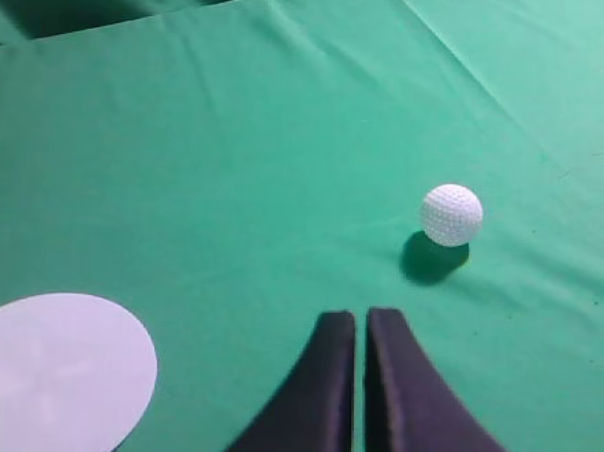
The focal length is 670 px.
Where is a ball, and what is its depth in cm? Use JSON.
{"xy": [453, 213], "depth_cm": 41.6}
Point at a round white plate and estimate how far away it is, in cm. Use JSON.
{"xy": [43, 384], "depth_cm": 36.8}
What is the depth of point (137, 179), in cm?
50.4
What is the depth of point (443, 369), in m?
0.374
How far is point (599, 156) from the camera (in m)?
0.504
